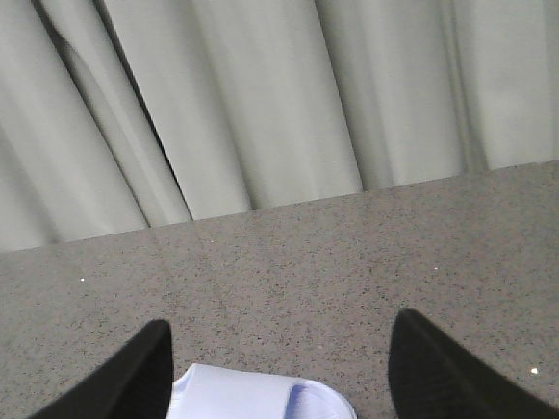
TCP correction for the slipper at (x=228, y=415): Left by 4 cm, down by 17 cm.
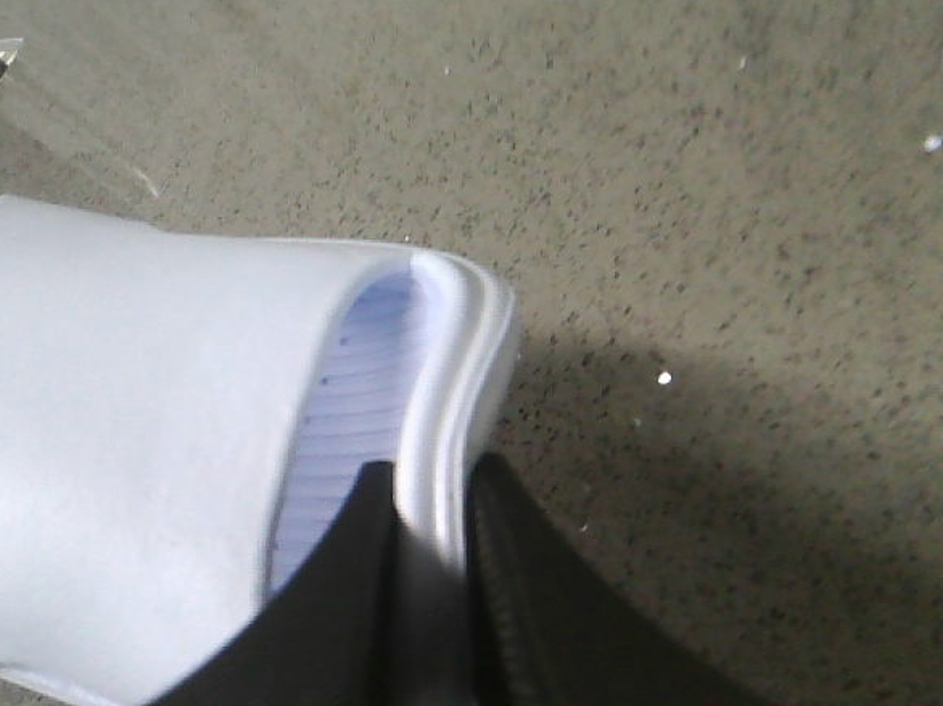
TCP correction for the slipper at (x=155, y=409): Left by 5 cm, up by 1 cm.
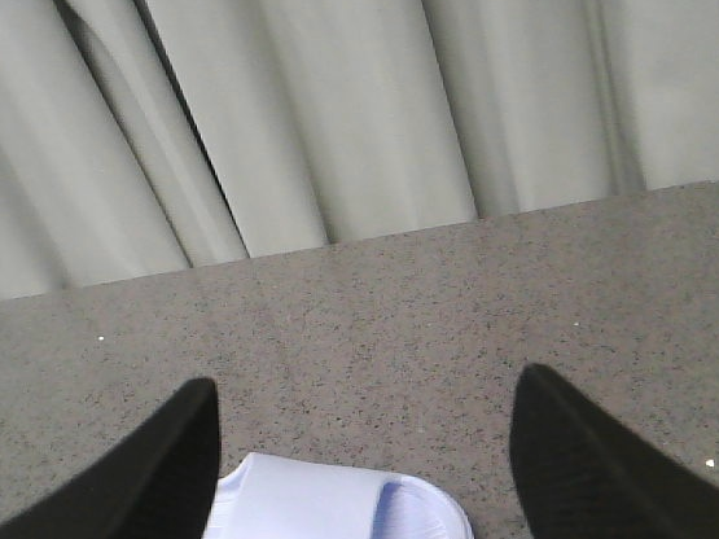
TCP correction for the slipper at (x=286, y=513): Left by 4 cm, down by 17 cm.
